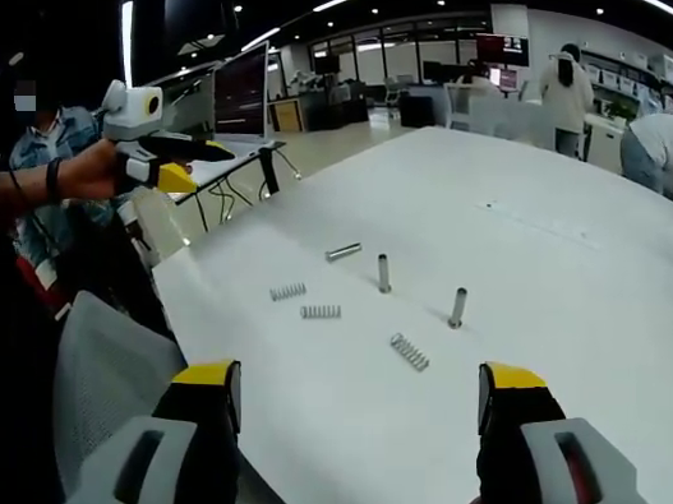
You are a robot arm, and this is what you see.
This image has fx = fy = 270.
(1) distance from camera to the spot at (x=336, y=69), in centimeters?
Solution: approximately 452.1 centimeters
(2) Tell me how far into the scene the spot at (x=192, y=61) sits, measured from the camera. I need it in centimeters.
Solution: approximately 426.2 centimeters
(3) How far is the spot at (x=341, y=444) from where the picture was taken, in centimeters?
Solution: approximately 20.9 centimeters
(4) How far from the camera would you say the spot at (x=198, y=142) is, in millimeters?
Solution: approximately 312 millimeters
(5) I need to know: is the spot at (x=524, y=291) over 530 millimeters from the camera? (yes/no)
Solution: no
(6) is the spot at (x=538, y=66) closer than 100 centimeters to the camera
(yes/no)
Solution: no
